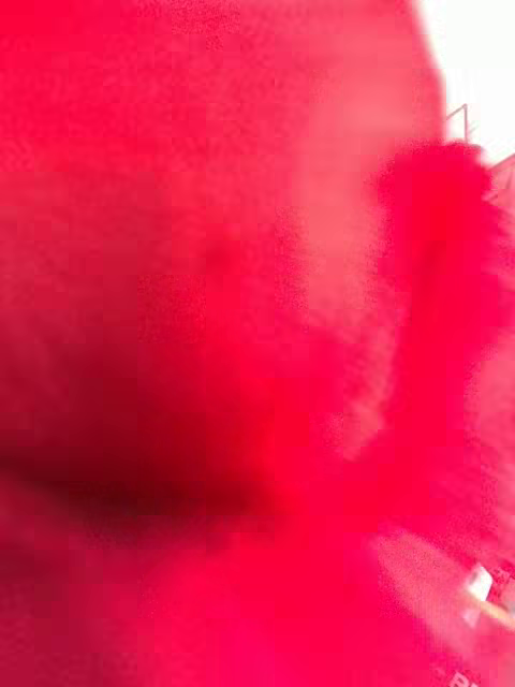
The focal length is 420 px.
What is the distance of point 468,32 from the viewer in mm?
2598

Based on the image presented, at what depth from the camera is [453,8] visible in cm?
243.4

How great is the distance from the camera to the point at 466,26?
8.370ft

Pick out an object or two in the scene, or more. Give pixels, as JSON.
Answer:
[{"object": "bloom", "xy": [214, 322]}]
